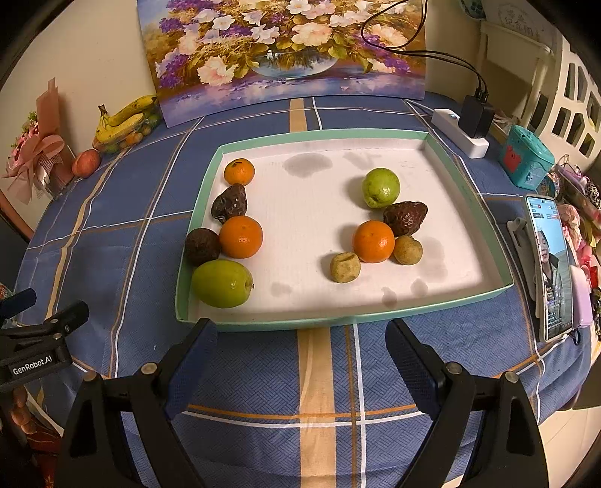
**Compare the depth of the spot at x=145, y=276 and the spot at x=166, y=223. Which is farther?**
The spot at x=166, y=223.

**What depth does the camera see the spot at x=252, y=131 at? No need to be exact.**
32 cm.

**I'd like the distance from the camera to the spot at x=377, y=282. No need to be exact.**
18 cm.

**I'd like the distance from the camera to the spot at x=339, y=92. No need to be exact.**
37 cm.

